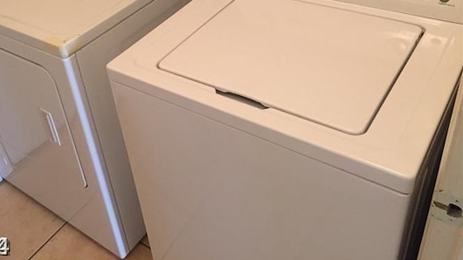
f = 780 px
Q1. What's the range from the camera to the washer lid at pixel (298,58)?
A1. ~148 centimetres.

